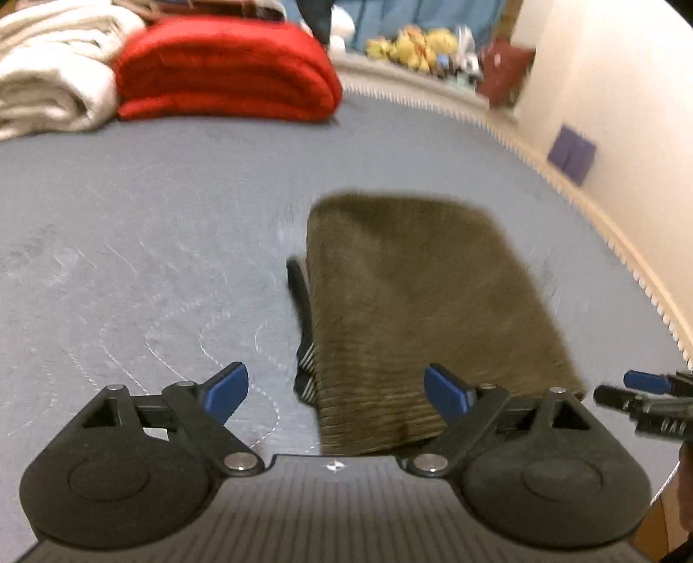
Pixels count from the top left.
Judging by eye, the surface at 259,171 is 21.9 in from the camera.
Of the surface at 299,164 and the surface at 319,129, the one sitting further away is the surface at 319,129.
Weighing the surface at 574,208 against the surface at 167,213 for camera distance, the nearer is the surface at 167,213.
Along the camera's viewing axis, the surface at 466,275 is 13.9 in out.
A straight line from the surface at 319,129 to the surface at 299,164 would be 10.2 in long.
The surface at 559,195 appears at a camera distance of 38.7 in.
